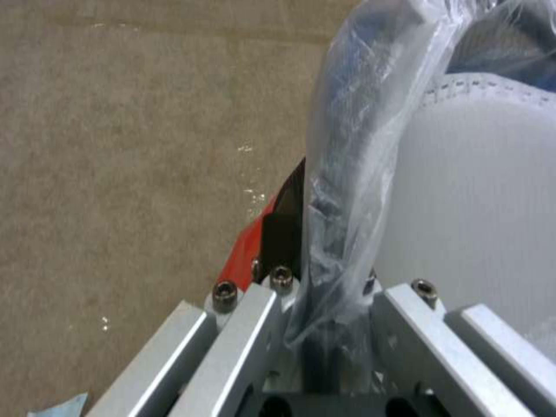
depth separation the spot at pixel (47, 198) to the spot at pixel (272, 19) (cm)	40
more distant: the spot at pixel (289, 35) or the spot at pixel (32, 186)	spot at pixel (289, 35)
the spot at pixel (128, 41) depth (from camera) (cm)	74
the spot at pixel (65, 329) observed depth (cm)	43
the spot at pixel (99, 253) range from camera (cm)	49
the spot at pixel (65, 329) ↔ the spot at pixel (32, 186) distance (cm)	23
